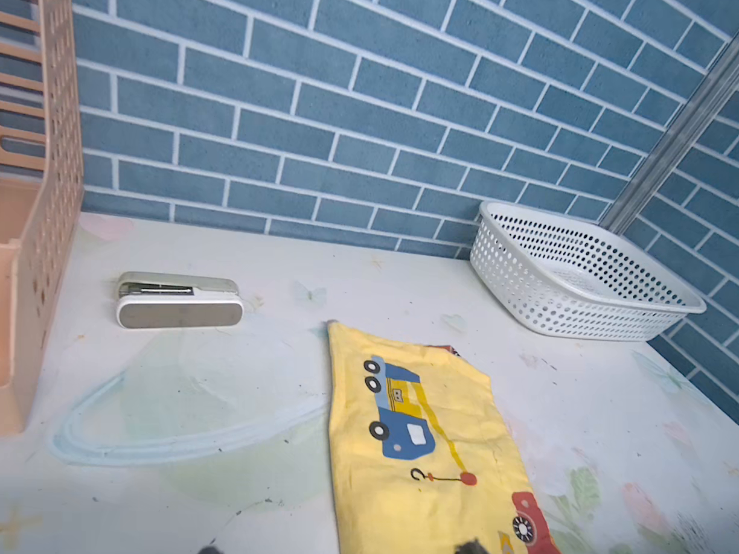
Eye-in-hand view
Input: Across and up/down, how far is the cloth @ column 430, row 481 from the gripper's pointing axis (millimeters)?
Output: right: 73, then down: 166
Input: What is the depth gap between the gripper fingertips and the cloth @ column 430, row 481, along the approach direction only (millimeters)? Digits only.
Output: 171
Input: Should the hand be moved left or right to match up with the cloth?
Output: right
